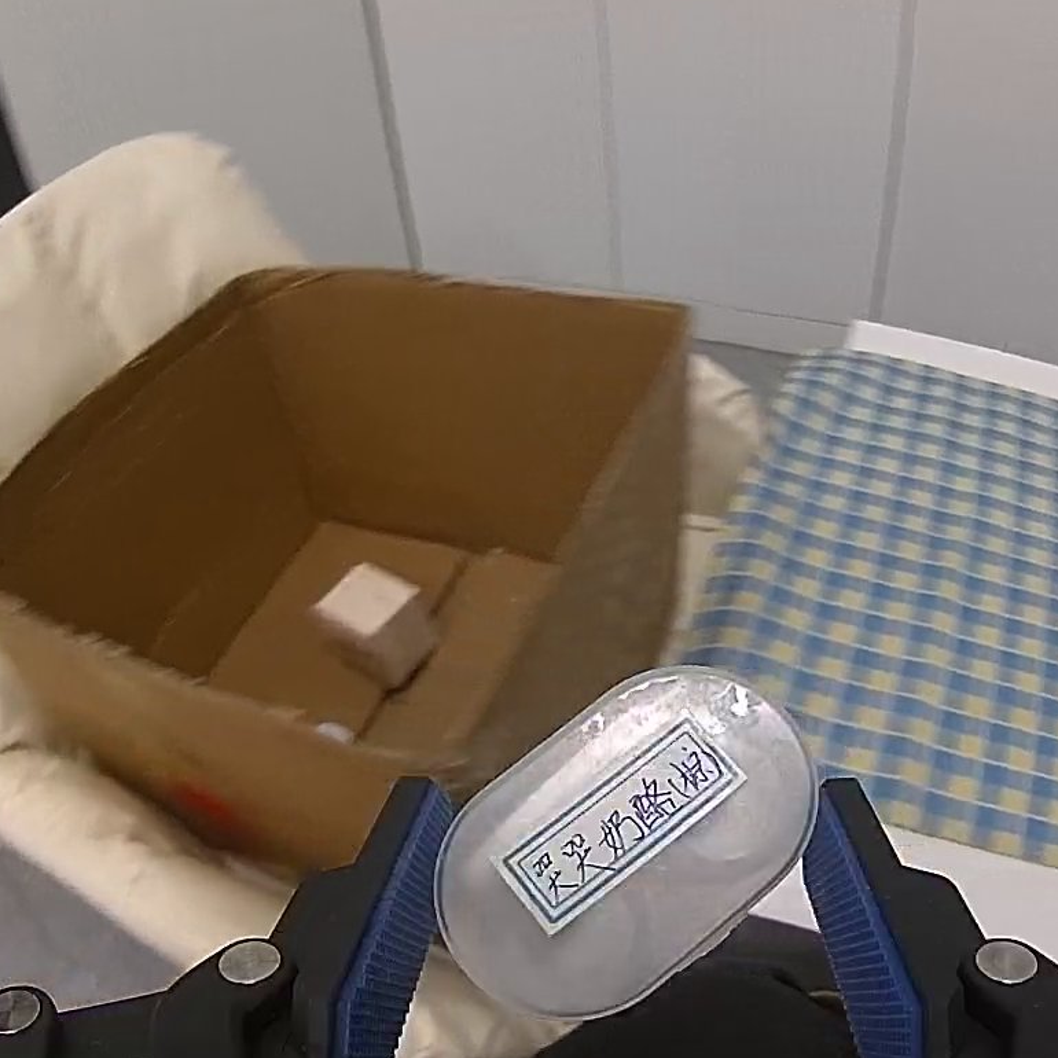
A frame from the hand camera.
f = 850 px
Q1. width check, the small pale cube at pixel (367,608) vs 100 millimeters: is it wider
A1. No.

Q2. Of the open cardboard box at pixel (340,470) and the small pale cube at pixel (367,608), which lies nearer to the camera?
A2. The small pale cube.

